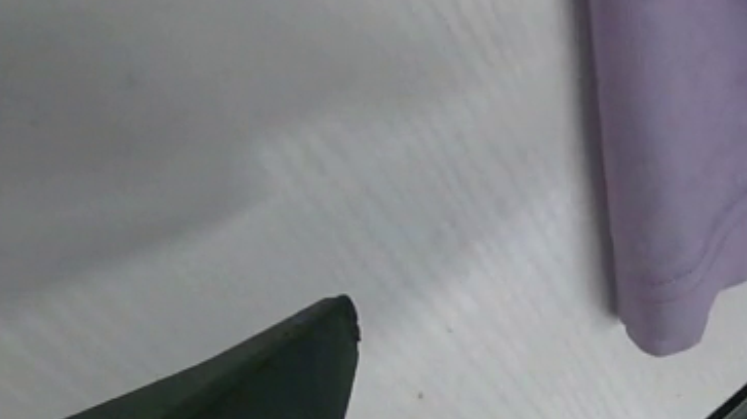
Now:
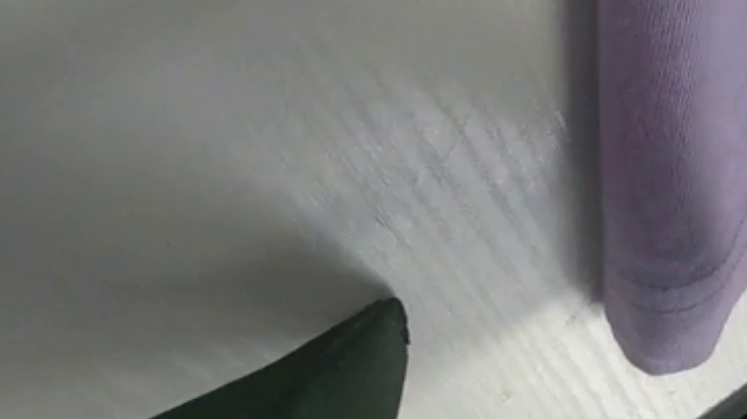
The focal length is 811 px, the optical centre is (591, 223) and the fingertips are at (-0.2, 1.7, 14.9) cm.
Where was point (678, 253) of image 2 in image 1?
[668, 255]
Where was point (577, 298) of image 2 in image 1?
[597, 309]
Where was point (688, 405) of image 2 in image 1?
[693, 409]
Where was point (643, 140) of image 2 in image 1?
[635, 177]
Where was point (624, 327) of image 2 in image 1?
[635, 321]
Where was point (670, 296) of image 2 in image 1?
[665, 289]
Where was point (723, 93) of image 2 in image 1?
[686, 144]
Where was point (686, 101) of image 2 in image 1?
[661, 146]
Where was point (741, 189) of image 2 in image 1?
[708, 213]
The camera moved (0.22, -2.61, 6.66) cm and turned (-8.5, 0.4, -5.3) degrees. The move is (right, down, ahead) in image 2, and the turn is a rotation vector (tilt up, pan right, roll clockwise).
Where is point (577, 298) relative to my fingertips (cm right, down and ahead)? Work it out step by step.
Match in image 1: (597, 309)
Lens distortion: small
Corrected for the turn = (597, 309) rotated by (8.5, -0.4, 5.3) degrees = (589, 188)
Shift in y = 188 - 298 = -110 px
Pixels from centre = 188 - 223 = -35 px
Depth = (focal length * move down - pixels from centre * move ahead) / shift = (811 * (-2.61) - (-35) * 6.66) / (-110) = (-2116.71 - (-233.1)) / (-110) = -1883.61 / (-110) = 17.1 cm
Right of the camera = (x - centre x) * depth / focal length = (577 - 591) * 17.1 / 811 = -0.3 cm
Down from the camera = (y - centre y) * depth / focal length = (298 - 223) * 17.1 / 811 = 1.6 cm
Offset = (right, down, depth) - fingertips = (-0.3, 1.6, 17.1) - (-0.2, 1.7, 14.9) = (-0.1, -0.1, 2.2) cm
Between the fingers? no
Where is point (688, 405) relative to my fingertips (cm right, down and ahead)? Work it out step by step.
Match in image 1: (693, 409)
Lens distortion: small
Corrected for the turn = (693, 409) rotated by (8.5, -0.4, 5.3) degrees = (673, 294)
Shift in y = 294 - 405 = -111 px
Pixels from centre = 294 - 223 = 71 px
Depth = (focal length * move down - pixels from centre * move ahead) / shift = (811 * (-2.61) - 71 * 6.66) / (-111) = (-2116.71 - 472.86) / (-111) = -2589.57 / (-111) = 23.3 cm
Right of the camera = (x - centre x) * depth / focal length = (688 - 591) * 23.3 / 811 = 2.8 cm
Down from the camera = (y - centre y) * depth / focal length = (405 - 223) * 23.3 / 811 = 5.2 cm
Offset = (right, down, depth) - fingertips = (2.8, 5.2, 23.3) - (-0.2, 1.7, 14.9) = (3.0, 3.5, 8.4) cm
Between the fingers? no
